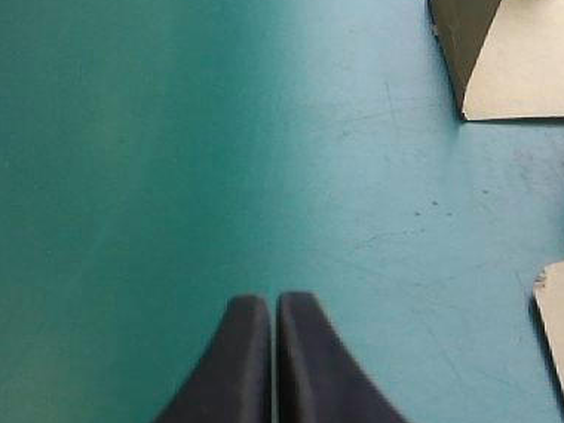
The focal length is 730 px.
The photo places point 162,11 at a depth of 57 centimetres.
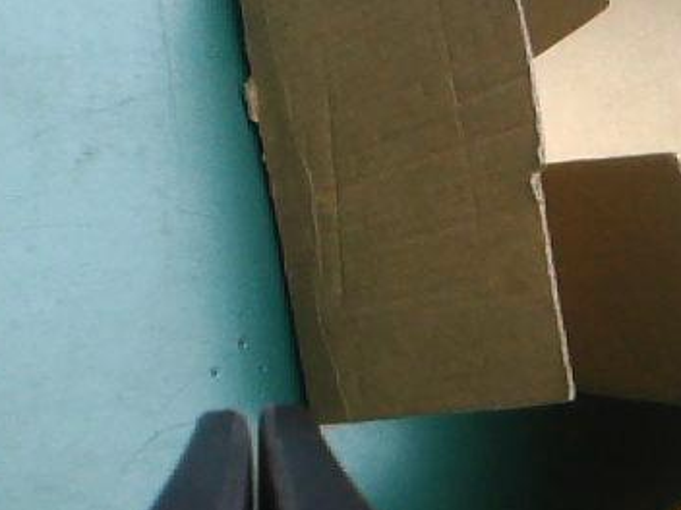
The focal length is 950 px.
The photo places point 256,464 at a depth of 10 centimetres.
